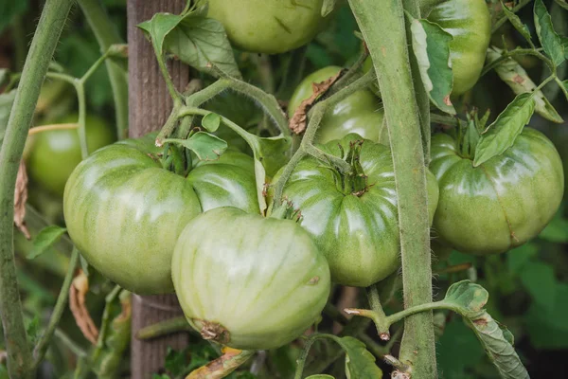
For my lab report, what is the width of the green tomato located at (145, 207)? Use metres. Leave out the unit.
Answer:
0.101
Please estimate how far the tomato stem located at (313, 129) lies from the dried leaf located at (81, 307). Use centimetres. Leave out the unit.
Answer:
23.6
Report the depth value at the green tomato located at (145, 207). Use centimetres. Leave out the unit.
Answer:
54.1
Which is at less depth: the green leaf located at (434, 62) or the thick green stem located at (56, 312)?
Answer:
green leaf
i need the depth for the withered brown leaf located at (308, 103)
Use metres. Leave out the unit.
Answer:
0.611
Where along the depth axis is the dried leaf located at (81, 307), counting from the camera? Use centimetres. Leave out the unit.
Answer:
71.2
